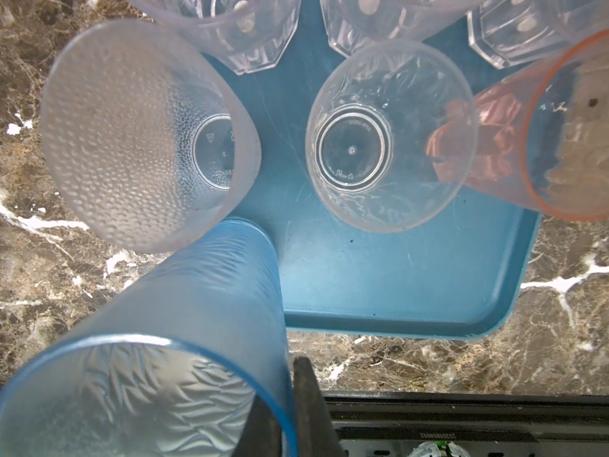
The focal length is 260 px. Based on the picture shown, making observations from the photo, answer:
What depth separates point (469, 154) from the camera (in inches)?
4.53

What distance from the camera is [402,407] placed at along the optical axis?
25.8cm

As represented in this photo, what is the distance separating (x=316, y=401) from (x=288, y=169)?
0.147 meters

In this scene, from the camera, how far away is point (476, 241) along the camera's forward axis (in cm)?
21.4

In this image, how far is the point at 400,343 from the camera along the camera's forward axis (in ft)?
0.789

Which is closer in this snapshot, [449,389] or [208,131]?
[208,131]

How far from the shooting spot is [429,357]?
246 millimetres

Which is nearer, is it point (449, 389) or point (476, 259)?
point (476, 259)

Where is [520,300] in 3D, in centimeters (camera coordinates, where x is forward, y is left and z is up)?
(23.6, -18.7, -5.8)

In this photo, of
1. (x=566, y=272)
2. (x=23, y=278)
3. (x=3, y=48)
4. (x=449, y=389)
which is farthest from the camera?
(x=449, y=389)

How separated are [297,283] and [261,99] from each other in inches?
5.28

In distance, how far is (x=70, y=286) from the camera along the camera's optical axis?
8.21 inches

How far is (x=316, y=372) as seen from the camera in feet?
0.798

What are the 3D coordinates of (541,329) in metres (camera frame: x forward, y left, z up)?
(0.245, -0.211, -0.084)

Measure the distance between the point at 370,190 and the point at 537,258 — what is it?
0.156m

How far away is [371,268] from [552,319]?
0.173 metres

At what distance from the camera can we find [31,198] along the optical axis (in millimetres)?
189

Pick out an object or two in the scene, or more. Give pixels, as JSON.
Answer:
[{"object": "blue glass", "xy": [177, 336]}, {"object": "frosted glass", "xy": [145, 134]}, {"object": "small clear glass", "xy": [390, 134]}, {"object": "pink glass", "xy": [576, 122]}]
